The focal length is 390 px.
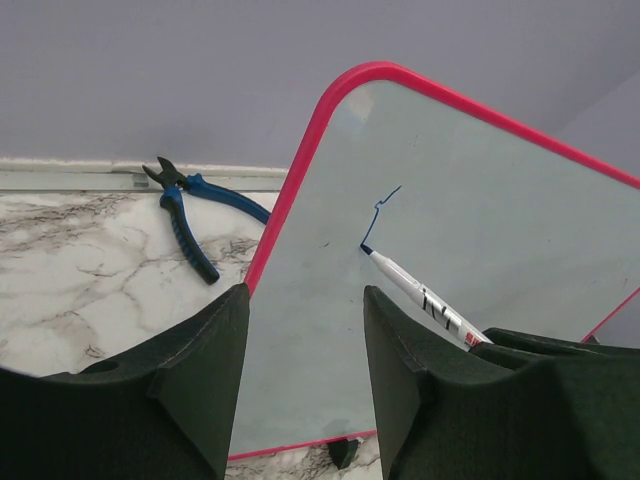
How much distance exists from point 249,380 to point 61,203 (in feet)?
0.85

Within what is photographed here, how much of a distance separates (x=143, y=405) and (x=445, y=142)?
0.16m

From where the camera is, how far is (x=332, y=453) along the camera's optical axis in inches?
14.25

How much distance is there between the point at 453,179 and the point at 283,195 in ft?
0.28

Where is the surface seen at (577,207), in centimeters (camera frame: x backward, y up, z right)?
(-24.6, 2.4, 16.1)

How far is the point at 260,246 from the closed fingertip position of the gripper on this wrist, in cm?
4.2

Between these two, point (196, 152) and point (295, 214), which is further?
point (196, 152)

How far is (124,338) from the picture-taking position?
32.4 cm

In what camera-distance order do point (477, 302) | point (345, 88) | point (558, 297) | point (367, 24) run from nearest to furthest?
1. point (345, 88)
2. point (477, 302)
3. point (558, 297)
4. point (367, 24)

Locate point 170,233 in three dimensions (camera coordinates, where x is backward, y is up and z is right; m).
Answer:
(-0.398, 0.012, -0.156)

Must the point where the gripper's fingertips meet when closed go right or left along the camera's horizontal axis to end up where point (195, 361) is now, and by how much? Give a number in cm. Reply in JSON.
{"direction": "left", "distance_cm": 2.1}

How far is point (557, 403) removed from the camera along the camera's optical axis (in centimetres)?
3.6

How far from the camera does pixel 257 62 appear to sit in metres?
0.38

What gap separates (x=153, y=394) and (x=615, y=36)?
2.507 feet

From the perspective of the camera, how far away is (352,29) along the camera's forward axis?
1.262ft

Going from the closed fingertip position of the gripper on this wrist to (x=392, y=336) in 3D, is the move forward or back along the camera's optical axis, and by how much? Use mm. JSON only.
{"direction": "back", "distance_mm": 53}

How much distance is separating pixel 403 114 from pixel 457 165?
1.72 inches

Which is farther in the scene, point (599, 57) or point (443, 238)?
point (599, 57)

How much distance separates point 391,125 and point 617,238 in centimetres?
24.2

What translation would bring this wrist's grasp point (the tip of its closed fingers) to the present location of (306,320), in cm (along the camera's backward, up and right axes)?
(-7.0, -2.3, -0.3)

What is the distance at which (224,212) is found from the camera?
0.45 meters

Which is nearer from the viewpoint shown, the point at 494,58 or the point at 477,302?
the point at 477,302

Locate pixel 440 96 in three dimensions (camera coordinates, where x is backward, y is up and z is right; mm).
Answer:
(-160, 61, 48)

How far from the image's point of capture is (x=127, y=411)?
5.4 cm

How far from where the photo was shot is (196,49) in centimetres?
33.9

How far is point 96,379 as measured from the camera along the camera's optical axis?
0.06 m

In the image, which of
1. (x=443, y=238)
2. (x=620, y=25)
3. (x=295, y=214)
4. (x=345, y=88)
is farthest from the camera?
(x=620, y=25)
